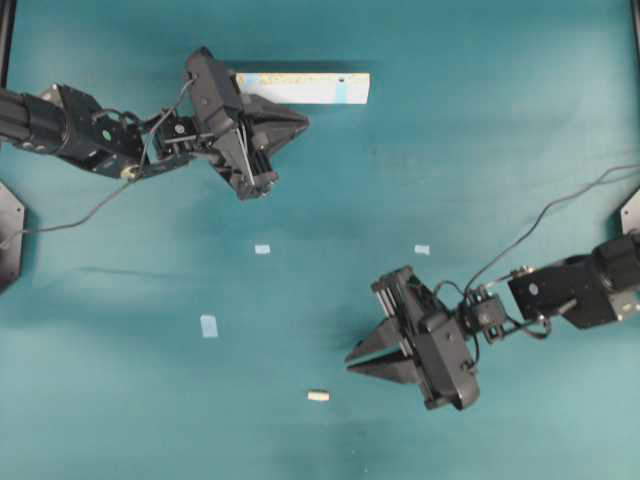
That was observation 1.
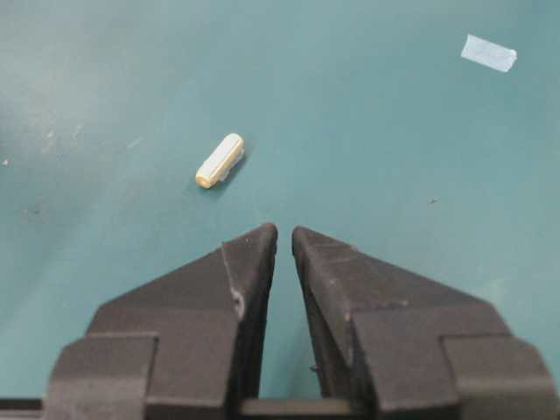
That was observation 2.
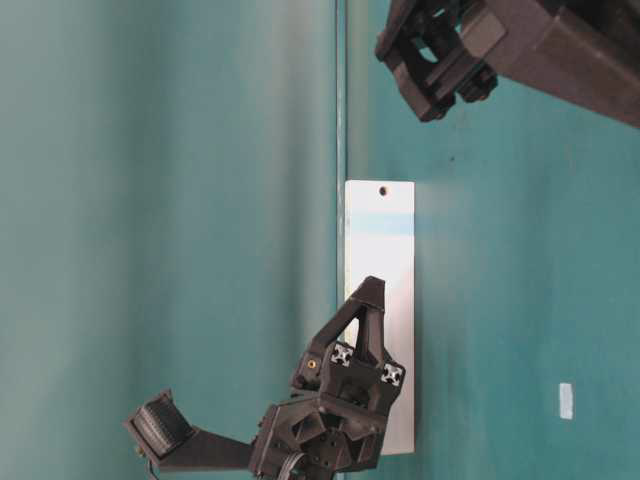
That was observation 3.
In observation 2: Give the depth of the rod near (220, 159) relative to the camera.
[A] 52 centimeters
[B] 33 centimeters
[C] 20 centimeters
[C] 20 centimeters

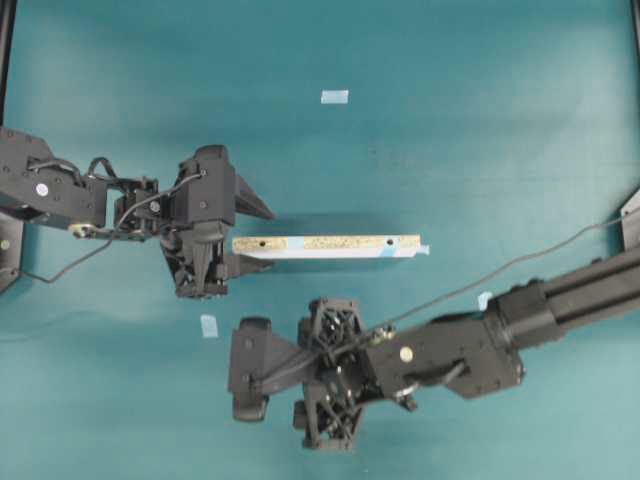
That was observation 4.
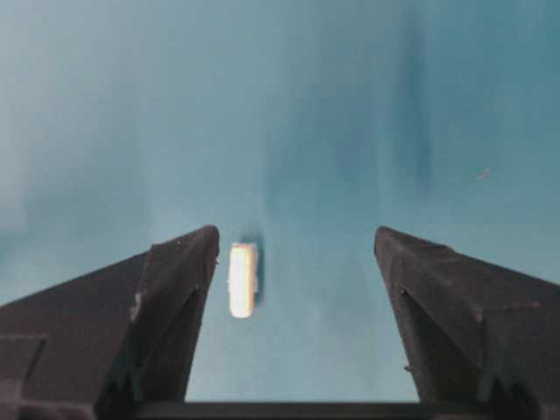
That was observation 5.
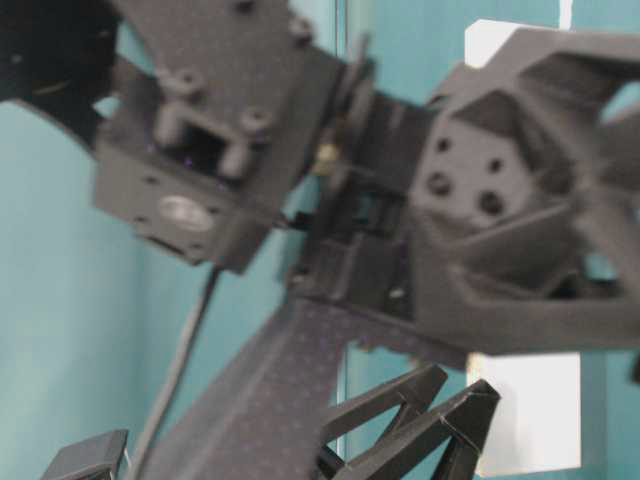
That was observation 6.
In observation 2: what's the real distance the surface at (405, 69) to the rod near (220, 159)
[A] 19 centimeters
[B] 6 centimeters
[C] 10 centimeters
[C] 10 centimeters

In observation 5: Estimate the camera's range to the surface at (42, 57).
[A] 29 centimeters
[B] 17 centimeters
[B] 17 centimeters

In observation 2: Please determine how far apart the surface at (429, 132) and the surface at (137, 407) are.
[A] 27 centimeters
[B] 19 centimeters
[B] 19 centimeters

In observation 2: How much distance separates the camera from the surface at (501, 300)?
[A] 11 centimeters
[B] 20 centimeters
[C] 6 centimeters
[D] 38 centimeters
[B] 20 centimeters

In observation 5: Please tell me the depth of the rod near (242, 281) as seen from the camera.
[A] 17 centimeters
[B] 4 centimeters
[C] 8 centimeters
[A] 17 centimeters

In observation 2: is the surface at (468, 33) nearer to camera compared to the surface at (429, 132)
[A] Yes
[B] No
[B] No

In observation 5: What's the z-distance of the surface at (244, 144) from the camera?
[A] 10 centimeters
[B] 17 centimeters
[B] 17 centimeters

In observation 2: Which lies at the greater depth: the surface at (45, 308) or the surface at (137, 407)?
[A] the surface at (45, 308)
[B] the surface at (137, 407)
[A] the surface at (45, 308)

